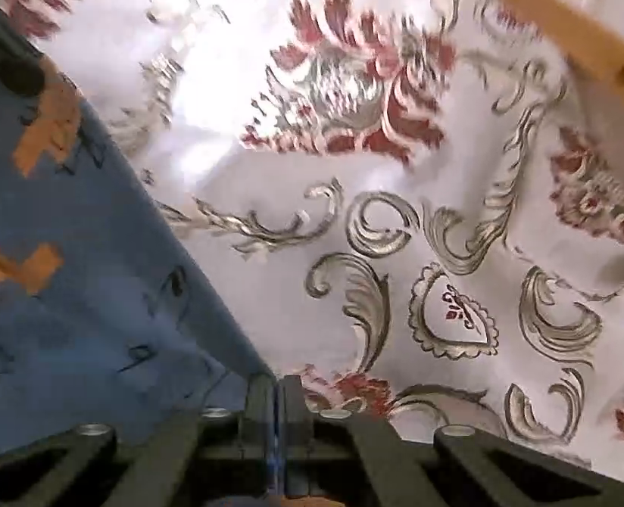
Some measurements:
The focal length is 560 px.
far object the surface at (132,112) vs the surface at (516,73): The surface at (516,73).
the surface at (369,22) depth: 430 millimetres.
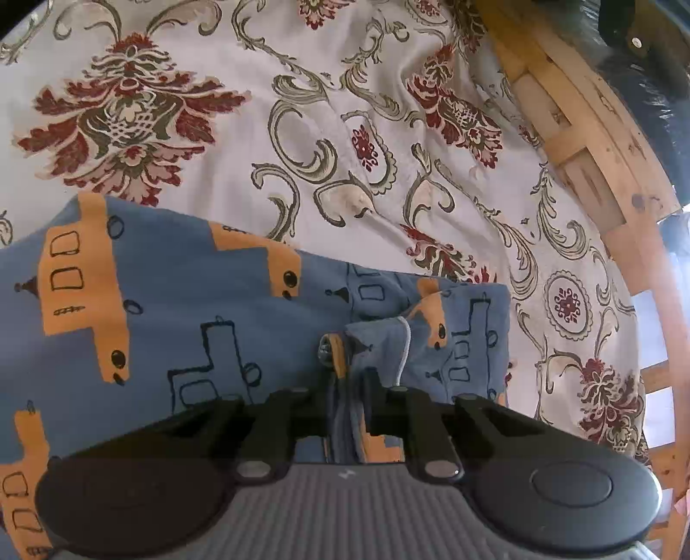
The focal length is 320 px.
far object the surface at (519,88) vs the surface at (81,331): The surface at (519,88).
the surface at (402,471) depth: 60 millimetres.
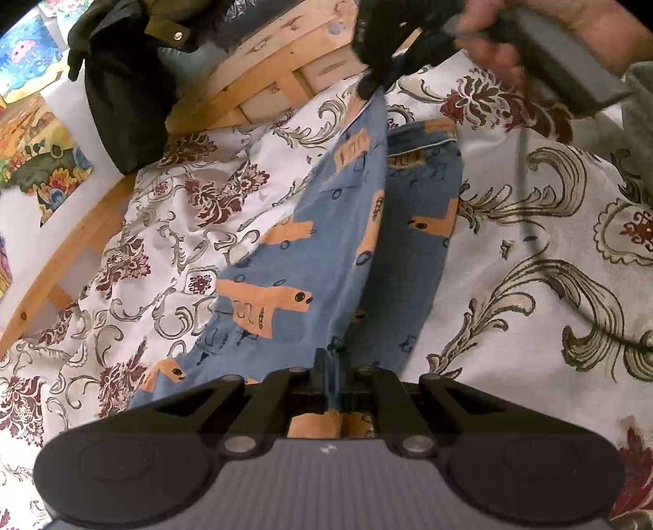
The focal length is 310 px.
far object the surface at (208,521) vs the surface at (87,309): The surface at (87,309).
the surface at (549,306) depth: 123 millimetres.
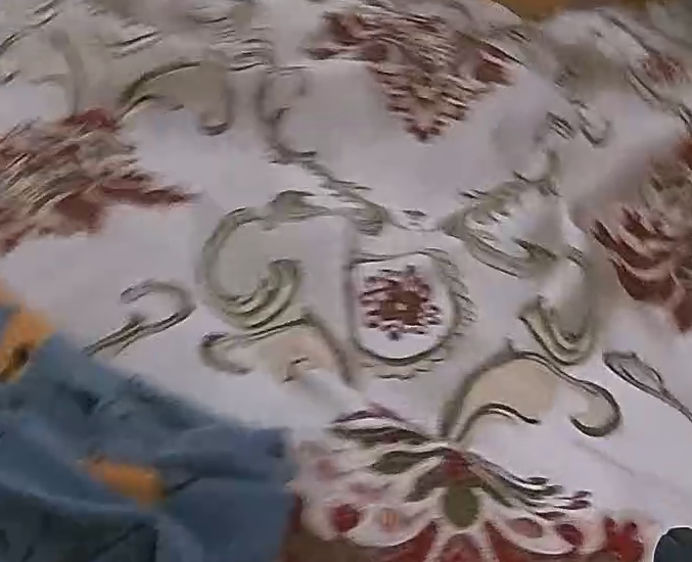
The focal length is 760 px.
far object the surface at (611,327) vs the surface at (403,148): The surface at (403,148).
the surface at (588,215) depth: 390 millimetres.
